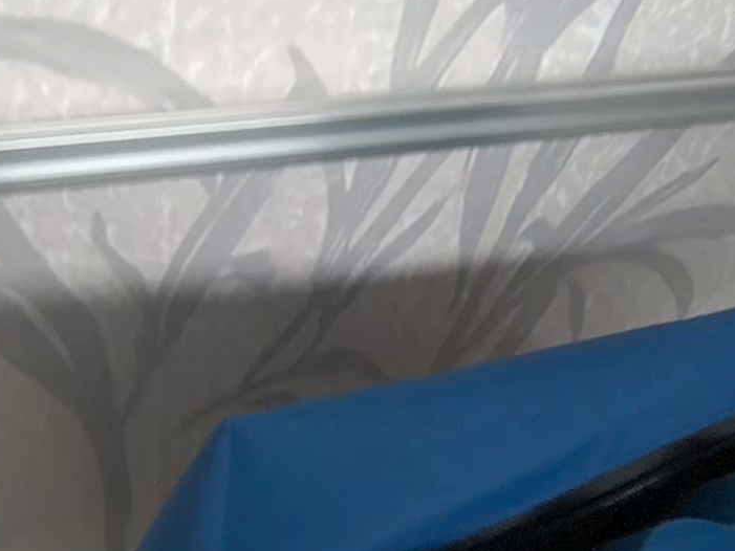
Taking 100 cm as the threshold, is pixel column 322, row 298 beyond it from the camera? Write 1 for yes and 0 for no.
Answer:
0
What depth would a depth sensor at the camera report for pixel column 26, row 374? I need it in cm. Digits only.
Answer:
47.7
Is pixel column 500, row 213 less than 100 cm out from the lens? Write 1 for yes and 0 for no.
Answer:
1
